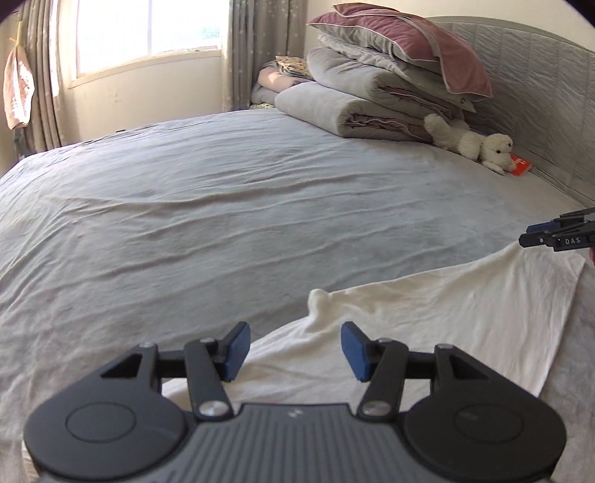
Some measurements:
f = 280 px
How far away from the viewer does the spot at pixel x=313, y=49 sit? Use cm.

It's 97.7cm away.

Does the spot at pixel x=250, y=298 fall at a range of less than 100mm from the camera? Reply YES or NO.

NO

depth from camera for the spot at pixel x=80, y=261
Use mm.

Its depth is about 266mm.

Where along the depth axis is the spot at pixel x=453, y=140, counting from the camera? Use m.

That's 0.711m.

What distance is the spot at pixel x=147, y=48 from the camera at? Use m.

Depth: 1.561m.

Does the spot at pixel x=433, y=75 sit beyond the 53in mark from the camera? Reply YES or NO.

NO

